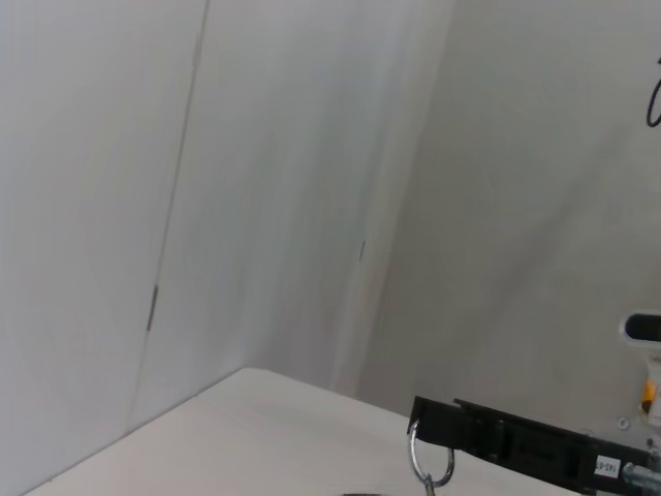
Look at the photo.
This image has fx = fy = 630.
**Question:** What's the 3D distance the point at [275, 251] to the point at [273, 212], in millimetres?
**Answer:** The actual distance between the point at [275, 251] and the point at [273, 212] is close to 65mm.

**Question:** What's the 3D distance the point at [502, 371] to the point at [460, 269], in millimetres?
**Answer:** The actual distance between the point at [502, 371] and the point at [460, 269] is close to 277mm.

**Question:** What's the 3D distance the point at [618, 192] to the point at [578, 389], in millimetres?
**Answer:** The actual distance between the point at [618, 192] and the point at [578, 389] is close to 484mm.

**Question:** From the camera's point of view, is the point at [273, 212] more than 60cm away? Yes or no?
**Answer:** yes

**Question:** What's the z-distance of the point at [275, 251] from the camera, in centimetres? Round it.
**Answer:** The z-distance from the camera to the point at [275, 251] is 81cm.

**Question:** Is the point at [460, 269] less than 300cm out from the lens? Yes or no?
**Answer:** yes

